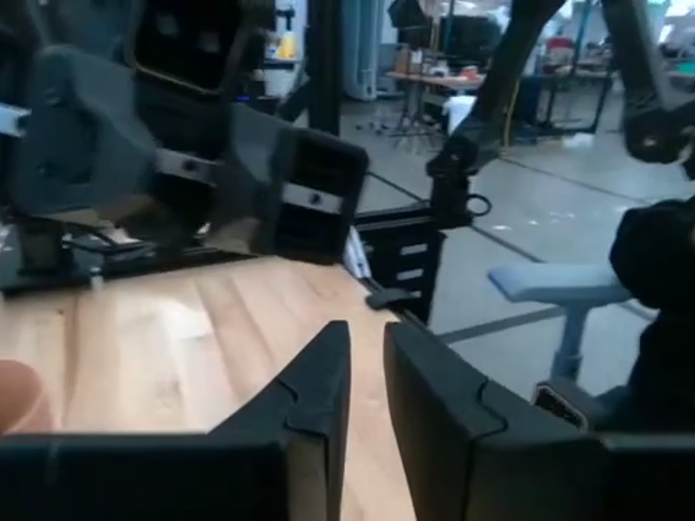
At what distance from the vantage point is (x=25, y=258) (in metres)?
0.536

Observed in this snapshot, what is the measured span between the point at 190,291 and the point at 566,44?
5.079 meters

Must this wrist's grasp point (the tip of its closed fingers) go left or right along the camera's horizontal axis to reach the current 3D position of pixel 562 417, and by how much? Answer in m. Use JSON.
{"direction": "right", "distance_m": 0.147}

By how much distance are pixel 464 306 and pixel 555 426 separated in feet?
6.938

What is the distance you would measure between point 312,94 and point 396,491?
18.44 inches

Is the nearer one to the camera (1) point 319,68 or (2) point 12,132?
(2) point 12,132

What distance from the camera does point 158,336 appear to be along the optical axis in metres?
0.471

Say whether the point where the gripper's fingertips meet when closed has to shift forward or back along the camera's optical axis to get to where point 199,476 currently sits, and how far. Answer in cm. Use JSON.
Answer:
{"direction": "back", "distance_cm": 7.5}

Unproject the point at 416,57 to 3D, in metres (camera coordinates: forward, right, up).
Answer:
(4.234, 0.611, 1.822)

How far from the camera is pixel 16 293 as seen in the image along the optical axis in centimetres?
52.4

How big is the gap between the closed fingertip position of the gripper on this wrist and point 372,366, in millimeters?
346

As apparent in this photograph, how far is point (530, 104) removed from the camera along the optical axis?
481.8cm

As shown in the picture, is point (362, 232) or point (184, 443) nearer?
point (184, 443)

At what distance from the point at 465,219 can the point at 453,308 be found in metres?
1.341

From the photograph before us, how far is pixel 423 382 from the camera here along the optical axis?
0.244ft

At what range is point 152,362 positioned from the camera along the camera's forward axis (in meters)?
0.432

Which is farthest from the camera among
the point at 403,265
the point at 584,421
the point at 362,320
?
the point at 403,265

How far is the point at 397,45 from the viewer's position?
4306 mm

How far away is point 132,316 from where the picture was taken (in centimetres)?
50.3

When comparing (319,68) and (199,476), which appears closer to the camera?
(199,476)

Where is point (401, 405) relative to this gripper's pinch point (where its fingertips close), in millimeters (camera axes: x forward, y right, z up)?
(-21, 5, -7)

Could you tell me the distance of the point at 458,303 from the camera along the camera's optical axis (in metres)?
2.137

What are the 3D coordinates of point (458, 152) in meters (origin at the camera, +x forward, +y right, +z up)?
(0.734, 0.170, 0.167)

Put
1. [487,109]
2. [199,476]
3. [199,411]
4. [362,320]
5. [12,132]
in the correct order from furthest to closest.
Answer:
[487,109], [362,320], [199,411], [12,132], [199,476]

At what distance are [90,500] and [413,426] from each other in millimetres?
57

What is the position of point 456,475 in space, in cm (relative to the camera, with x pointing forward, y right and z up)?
(6.3, 1.5, -2.9)

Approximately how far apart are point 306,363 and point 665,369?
69.9 centimetres
